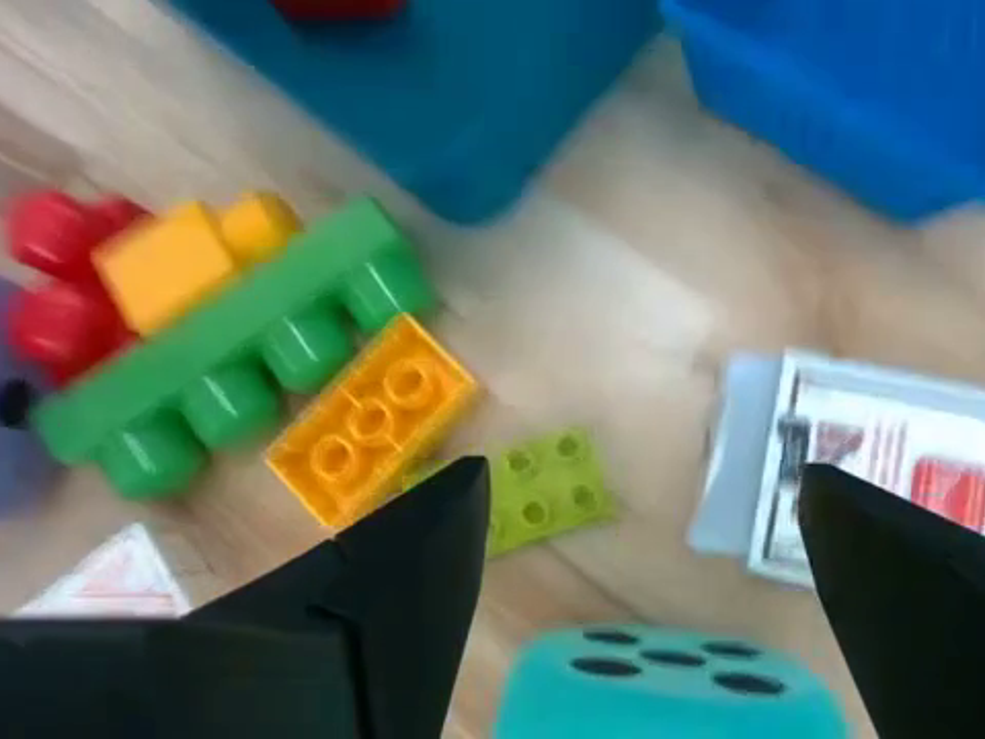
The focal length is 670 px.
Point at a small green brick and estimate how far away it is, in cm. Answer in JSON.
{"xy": [540, 489], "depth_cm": 21.1}
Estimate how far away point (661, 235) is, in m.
0.232
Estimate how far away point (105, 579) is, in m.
0.210
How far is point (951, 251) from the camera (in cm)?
22.2
